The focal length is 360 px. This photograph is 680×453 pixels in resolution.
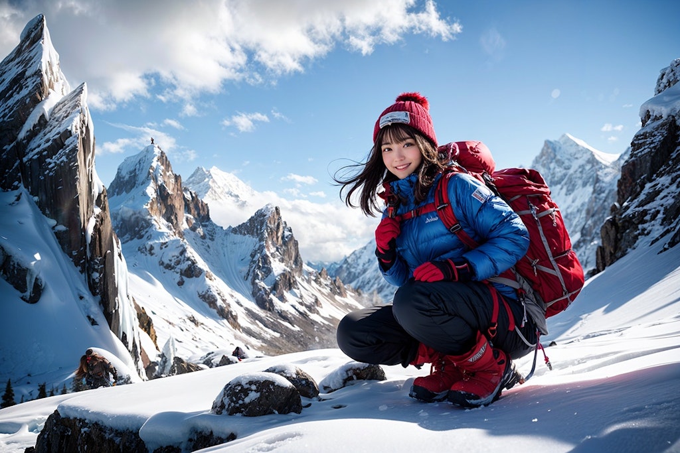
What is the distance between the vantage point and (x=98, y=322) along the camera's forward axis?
40875 millimetres

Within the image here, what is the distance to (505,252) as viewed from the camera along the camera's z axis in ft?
8.51

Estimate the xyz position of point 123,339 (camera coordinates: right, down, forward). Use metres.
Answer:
(-28.18, 14.72, 46.75)

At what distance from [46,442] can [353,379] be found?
3.81 meters

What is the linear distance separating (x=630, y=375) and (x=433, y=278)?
1.22 m

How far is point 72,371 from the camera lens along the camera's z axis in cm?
3241

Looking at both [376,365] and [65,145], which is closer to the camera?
[376,365]

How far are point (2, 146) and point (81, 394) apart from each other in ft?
187

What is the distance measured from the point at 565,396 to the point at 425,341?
3.26 feet

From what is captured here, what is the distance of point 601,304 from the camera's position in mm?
13445

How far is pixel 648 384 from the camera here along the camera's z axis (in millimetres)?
1730

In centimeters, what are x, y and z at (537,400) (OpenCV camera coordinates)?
(121, 107, 219)

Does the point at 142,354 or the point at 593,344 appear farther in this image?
the point at 142,354

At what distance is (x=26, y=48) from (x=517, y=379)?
7133 cm

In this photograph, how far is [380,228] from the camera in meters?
3.24

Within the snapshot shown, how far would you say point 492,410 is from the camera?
226cm

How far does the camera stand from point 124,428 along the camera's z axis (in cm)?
350

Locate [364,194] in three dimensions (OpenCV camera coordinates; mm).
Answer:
(252, -331, 3729)

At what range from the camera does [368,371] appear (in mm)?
4223

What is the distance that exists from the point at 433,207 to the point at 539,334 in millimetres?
1389

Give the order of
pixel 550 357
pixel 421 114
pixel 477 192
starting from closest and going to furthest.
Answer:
pixel 477 192 → pixel 421 114 → pixel 550 357

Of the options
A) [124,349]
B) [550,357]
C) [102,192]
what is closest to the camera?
[550,357]

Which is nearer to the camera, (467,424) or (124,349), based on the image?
(467,424)
